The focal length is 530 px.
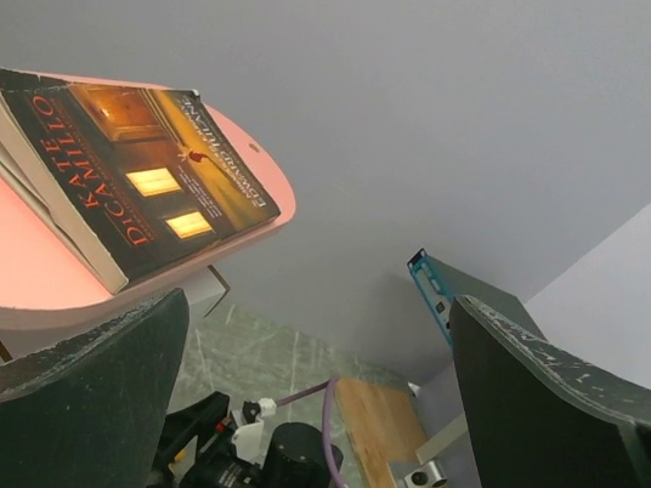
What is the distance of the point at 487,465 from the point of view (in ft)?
0.36

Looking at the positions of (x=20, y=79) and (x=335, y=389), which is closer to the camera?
(x=20, y=79)

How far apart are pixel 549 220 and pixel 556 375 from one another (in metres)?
0.97

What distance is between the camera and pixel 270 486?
1.573 ft

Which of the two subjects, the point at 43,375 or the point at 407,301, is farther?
the point at 407,301

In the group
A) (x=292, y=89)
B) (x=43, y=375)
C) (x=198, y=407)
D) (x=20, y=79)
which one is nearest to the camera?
(x=43, y=375)

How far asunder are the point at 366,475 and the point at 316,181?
1.603 feet

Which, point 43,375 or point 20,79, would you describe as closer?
point 43,375

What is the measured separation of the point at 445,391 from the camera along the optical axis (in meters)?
1.17

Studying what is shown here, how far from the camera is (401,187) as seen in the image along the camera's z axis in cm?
86.9

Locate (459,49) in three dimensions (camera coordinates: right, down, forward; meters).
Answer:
(0.191, -0.277, 0.737)

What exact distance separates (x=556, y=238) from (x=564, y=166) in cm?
16.6

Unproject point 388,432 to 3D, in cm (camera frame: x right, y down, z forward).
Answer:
(11.8, 35.5, 98.3)

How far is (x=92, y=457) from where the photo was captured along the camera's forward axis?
9.5 cm

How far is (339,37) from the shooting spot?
0.70 m

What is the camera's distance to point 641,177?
95.1 centimetres

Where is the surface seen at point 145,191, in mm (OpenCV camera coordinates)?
(-108, -32, 317)

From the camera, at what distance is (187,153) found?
38.3 cm

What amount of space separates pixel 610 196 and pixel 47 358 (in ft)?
3.45

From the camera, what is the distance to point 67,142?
287 mm

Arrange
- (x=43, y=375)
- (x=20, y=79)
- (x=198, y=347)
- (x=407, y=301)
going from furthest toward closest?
1. (x=407, y=301)
2. (x=198, y=347)
3. (x=20, y=79)
4. (x=43, y=375)

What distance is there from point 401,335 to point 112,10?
79.7 cm

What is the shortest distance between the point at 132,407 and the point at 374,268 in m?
0.87
